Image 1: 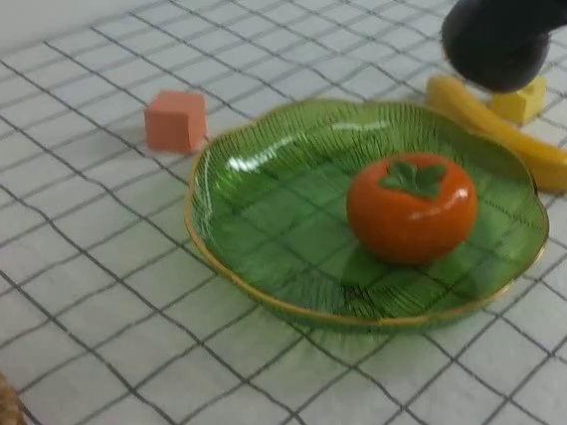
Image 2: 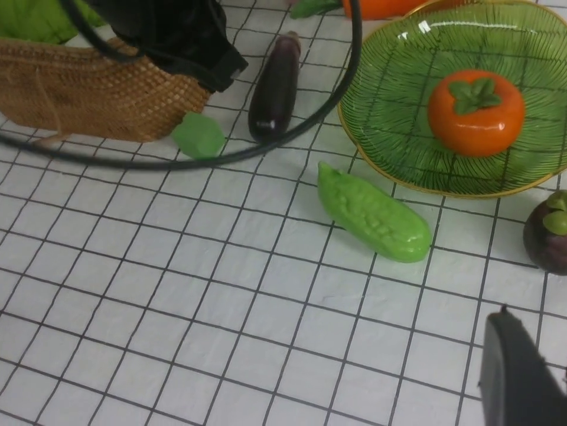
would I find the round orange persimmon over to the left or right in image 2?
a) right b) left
a

